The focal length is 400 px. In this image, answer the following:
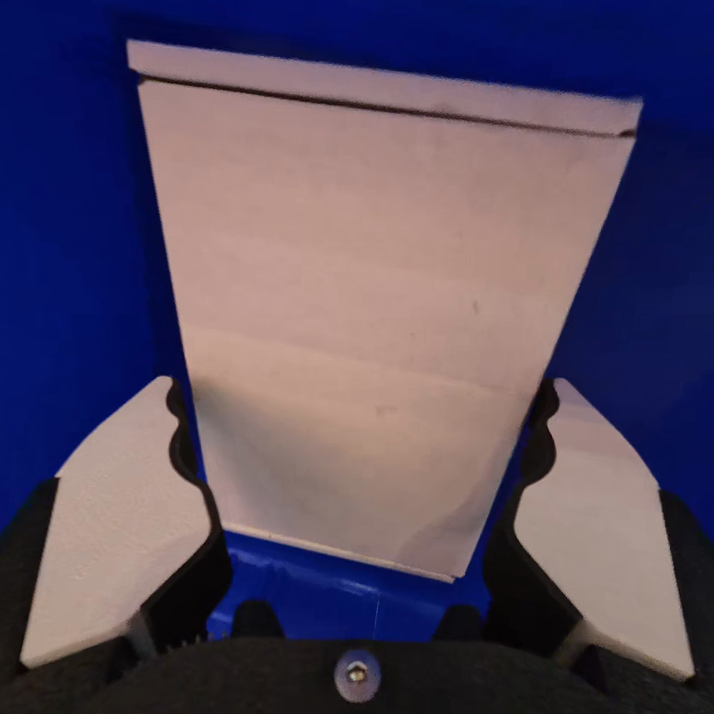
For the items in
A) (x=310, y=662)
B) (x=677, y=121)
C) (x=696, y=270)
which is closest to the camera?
(x=310, y=662)

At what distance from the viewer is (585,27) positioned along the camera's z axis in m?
0.080

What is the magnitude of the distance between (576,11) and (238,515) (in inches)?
6.81

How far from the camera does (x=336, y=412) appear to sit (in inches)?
5.04

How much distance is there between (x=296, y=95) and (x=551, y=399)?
97 millimetres

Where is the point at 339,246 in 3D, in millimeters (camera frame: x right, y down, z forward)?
(-4, -28, 106)

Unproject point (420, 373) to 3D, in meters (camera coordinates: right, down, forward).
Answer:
(0.019, 0.005, 0.117)

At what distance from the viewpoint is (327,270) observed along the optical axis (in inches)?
4.29

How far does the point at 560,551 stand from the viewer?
6.5 centimetres

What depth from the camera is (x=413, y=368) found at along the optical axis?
0.117 metres

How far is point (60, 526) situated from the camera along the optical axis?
70mm

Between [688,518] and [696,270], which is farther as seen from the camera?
[696,270]

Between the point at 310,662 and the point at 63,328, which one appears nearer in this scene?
the point at 310,662

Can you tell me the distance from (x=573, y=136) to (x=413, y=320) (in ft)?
0.170

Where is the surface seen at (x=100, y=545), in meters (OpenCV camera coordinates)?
(-0.044, 0.032, 0.066)

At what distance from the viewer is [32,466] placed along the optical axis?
0.469ft

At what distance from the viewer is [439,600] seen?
0.174 m

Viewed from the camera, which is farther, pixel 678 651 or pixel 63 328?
pixel 63 328

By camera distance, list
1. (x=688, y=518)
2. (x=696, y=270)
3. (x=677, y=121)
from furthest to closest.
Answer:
(x=696, y=270)
(x=677, y=121)
(x=688, y=518)

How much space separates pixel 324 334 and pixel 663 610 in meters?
0.094

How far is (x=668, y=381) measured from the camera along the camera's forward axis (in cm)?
15.3

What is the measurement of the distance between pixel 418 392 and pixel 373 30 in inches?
3.47

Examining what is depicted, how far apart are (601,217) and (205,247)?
0.098 meters
